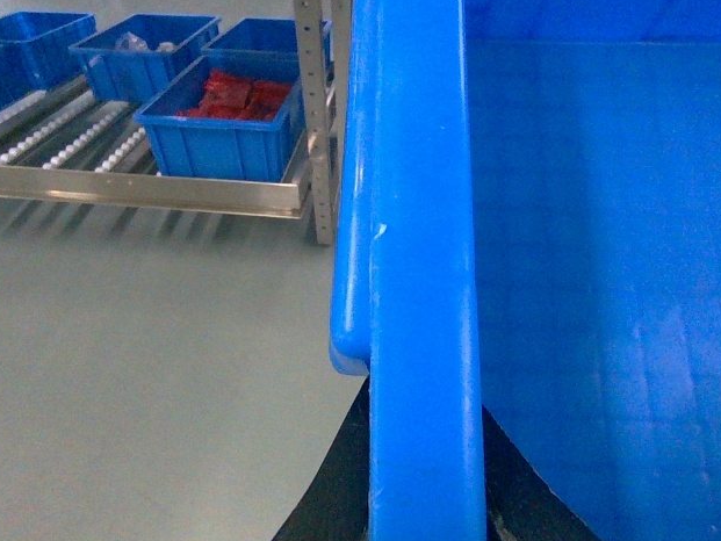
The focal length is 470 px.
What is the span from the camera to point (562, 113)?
10.26 inches

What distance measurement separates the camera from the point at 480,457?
0.07 metres

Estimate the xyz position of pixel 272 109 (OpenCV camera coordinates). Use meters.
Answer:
(-0.255, -0.468, 1.381)

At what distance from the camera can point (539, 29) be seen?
11.11 inches

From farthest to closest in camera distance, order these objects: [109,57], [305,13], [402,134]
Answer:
[109,57] → [305,13] → [402,134]

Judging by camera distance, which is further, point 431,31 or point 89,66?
point 89,66

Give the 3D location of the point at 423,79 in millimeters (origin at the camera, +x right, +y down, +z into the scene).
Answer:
(10, -32, 78)

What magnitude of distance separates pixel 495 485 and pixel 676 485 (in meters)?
0.19

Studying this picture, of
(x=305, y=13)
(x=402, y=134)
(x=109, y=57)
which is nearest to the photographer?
(x=402, y=134)

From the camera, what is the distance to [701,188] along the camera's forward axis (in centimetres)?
24.8

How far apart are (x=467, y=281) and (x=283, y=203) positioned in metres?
1.16

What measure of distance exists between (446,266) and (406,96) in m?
0.03

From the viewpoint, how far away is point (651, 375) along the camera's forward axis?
22.0 cm

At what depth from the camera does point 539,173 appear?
25.2 centimetres

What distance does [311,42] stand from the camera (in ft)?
3.42

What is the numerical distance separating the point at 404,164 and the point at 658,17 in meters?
0.30

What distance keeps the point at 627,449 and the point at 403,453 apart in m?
0.20

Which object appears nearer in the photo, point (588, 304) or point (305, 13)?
point (588, 304)

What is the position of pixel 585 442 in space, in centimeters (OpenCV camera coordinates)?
(10.3, 7.9, 21.2)

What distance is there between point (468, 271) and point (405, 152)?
2.1 centimetres

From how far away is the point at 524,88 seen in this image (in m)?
0.27

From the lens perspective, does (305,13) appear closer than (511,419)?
No

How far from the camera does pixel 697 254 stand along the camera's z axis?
0.24 m
